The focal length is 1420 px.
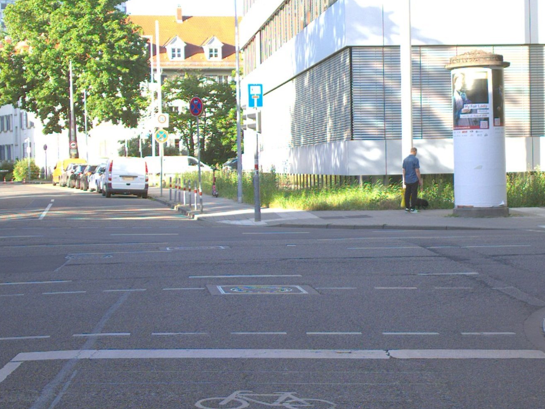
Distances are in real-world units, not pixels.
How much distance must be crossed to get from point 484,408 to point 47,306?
7.24 metres

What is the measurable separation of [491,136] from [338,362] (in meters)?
25.6

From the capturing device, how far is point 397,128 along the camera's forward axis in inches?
1853

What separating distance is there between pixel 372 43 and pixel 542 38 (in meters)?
5.79

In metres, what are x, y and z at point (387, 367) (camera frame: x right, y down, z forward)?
(0.89, 1.25, 11.00)

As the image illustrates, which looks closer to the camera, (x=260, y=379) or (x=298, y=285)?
(x=260, y=379)

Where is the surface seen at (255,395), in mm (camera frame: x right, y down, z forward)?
(-110, 1277, 9535)

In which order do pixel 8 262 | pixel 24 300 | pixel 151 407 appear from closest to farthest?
pixel 151 407 → pixel 24 300 → pixel 8 262

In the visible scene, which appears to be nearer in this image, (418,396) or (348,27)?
(418,396)

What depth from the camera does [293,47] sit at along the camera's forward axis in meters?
71.7

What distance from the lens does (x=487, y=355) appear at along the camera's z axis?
11542mm

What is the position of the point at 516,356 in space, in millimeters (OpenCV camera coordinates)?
(1995, 1232, 11552)

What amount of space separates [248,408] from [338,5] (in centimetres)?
4608

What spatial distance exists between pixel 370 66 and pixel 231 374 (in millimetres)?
37098

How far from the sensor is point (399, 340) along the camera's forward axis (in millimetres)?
12516

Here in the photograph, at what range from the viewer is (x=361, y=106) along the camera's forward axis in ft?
155

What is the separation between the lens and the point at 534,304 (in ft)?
50.4

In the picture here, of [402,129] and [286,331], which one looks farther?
[402,129]

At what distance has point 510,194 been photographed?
36068 millimetres

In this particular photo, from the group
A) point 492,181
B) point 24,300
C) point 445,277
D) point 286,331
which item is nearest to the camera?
point 286,331

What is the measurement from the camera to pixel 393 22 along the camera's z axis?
4683cm

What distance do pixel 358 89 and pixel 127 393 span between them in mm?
39068

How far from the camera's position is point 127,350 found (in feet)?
38.4
